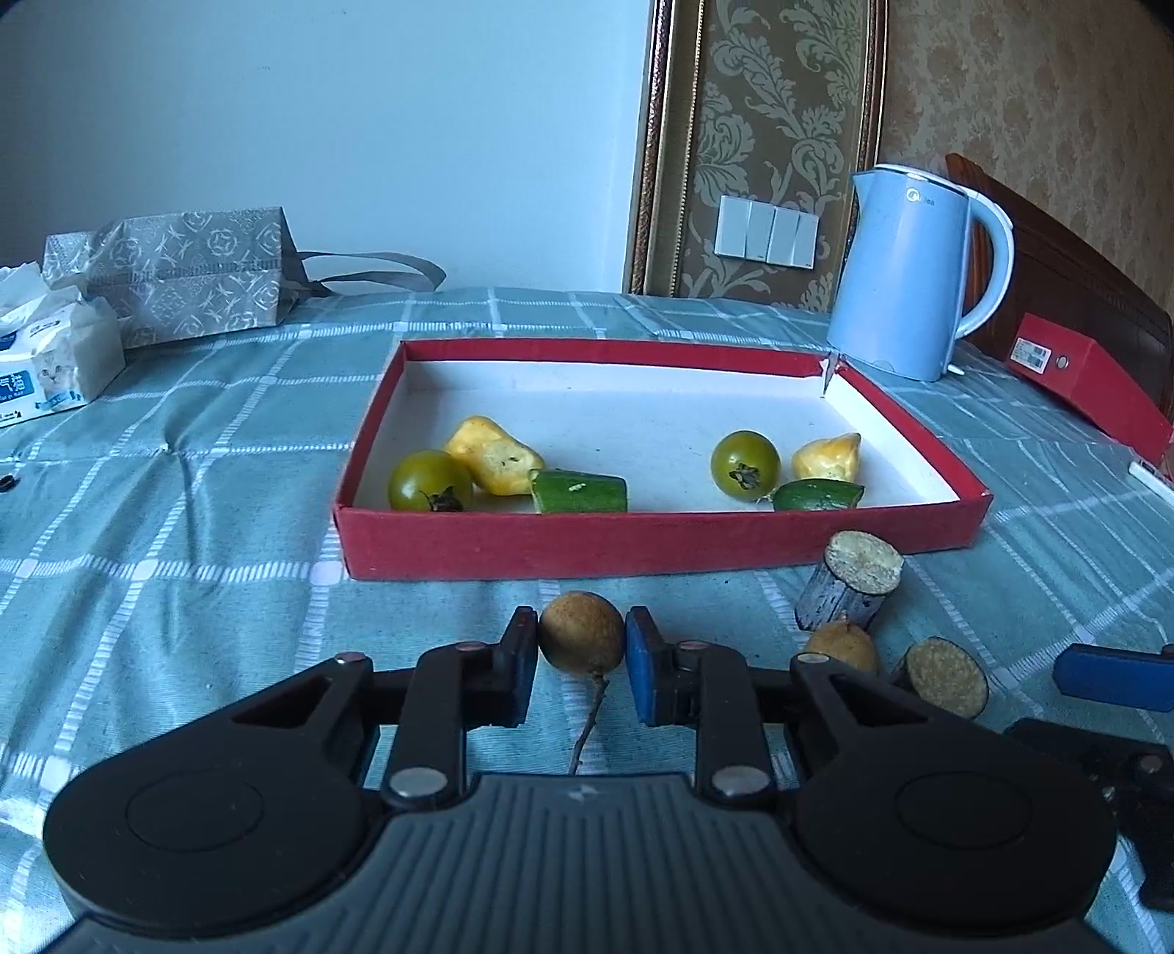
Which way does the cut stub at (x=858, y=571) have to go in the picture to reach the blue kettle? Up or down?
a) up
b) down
a
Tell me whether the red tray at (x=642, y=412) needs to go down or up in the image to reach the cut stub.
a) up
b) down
b
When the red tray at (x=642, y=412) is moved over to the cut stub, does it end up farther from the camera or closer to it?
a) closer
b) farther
a
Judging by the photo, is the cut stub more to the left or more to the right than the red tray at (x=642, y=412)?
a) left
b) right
b
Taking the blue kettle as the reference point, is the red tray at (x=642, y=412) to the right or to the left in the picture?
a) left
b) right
a
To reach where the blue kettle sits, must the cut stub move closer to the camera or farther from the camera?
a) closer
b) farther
b
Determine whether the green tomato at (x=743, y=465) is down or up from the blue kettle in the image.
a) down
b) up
a
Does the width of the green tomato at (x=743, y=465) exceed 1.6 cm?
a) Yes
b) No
a
